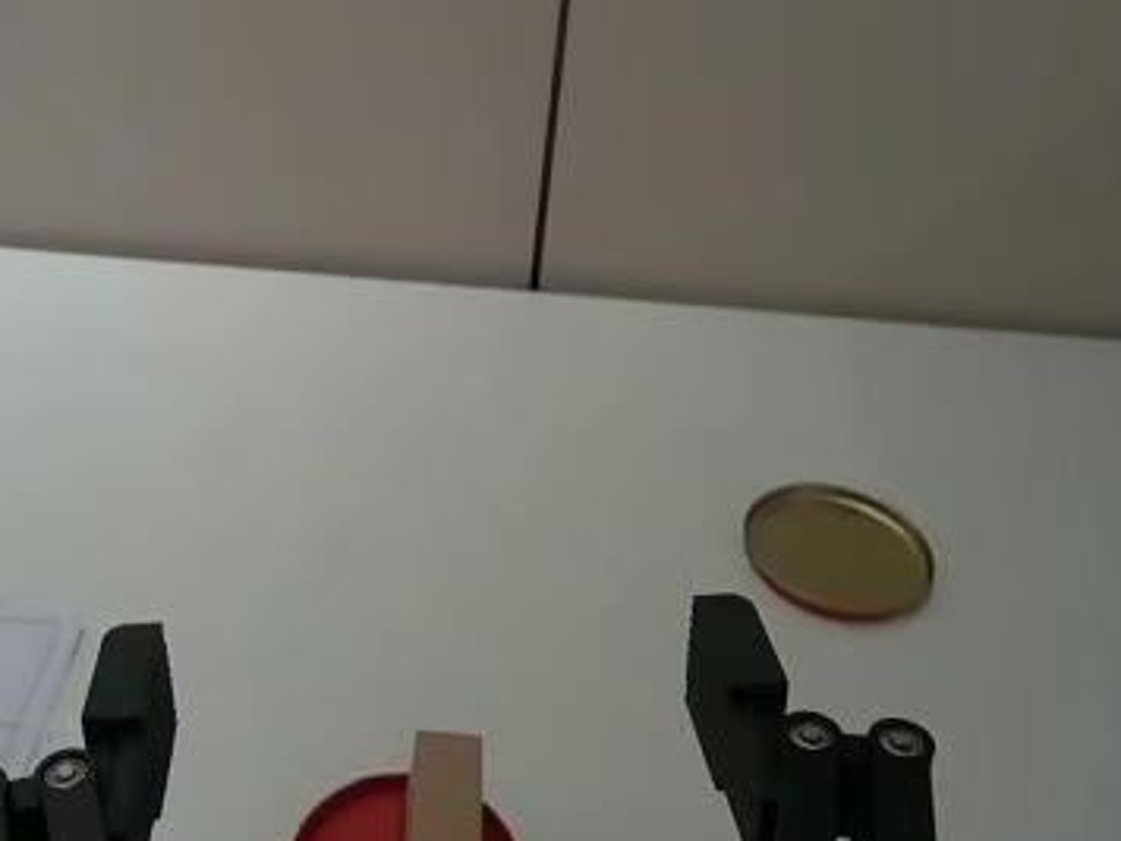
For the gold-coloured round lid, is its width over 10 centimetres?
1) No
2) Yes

1

